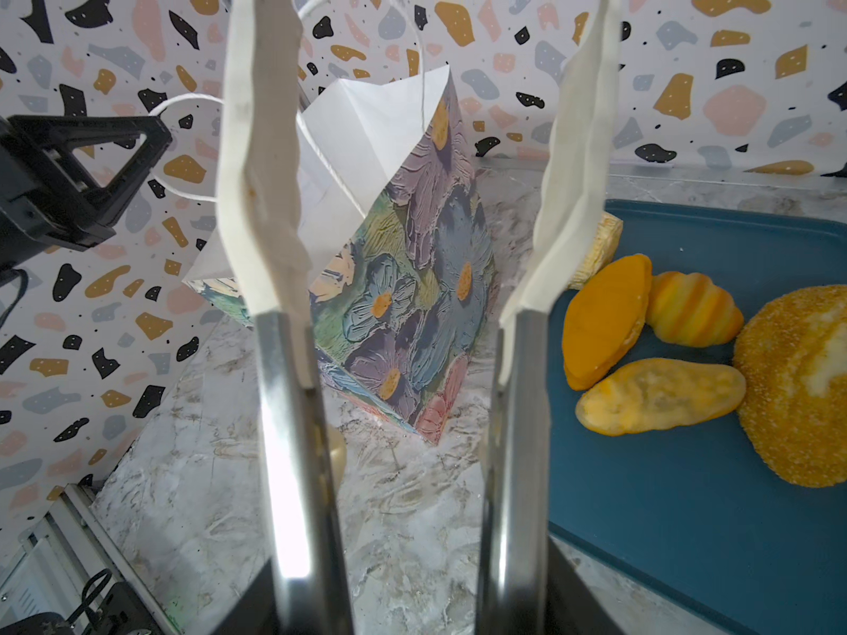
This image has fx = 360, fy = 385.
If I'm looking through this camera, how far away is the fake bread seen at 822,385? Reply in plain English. Relative to the camera, the fake bread seen at 822,385 sits at a depth of 10.5 inches.
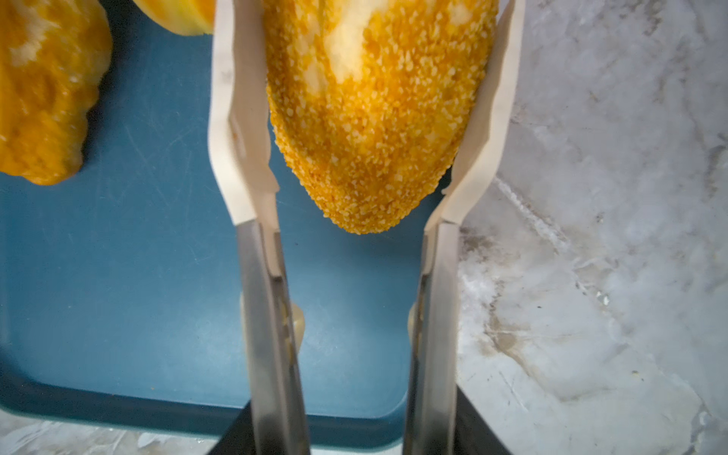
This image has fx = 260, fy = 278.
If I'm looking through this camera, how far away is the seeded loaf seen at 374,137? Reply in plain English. Relative to the camera, the seeded loaf seen at 374,137 sits at a depth of 3.3 inches.
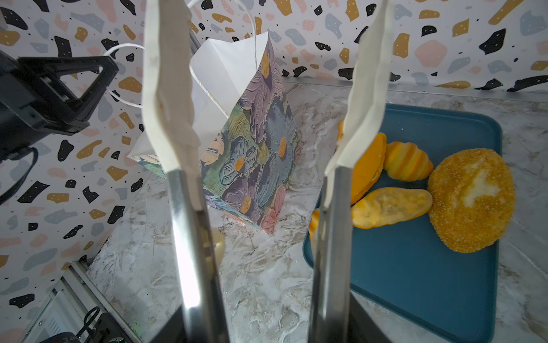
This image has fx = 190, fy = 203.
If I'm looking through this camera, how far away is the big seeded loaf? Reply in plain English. Relative to the camera, the big seeded loaf sits at a depth of 11.0 inches.
